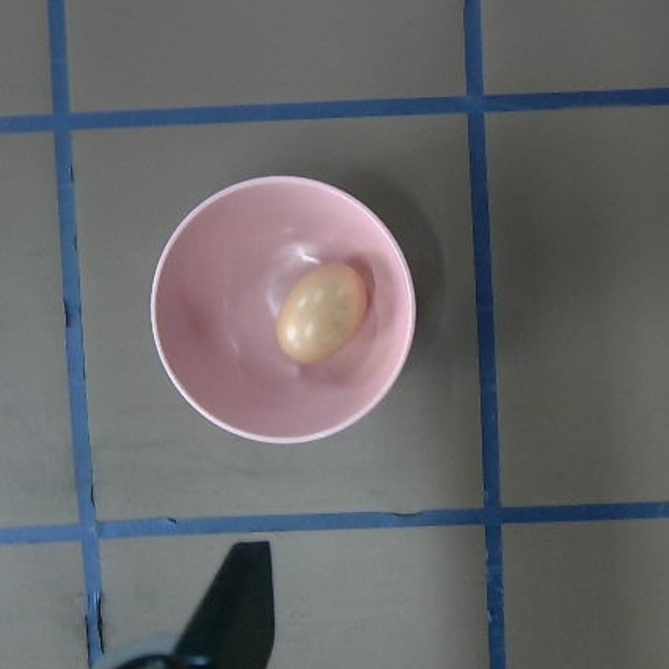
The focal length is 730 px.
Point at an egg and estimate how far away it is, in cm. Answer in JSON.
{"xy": [322, 313], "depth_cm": 38.9}
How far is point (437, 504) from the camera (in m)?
0.43
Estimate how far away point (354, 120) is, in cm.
41.6
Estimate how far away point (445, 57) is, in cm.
41.4
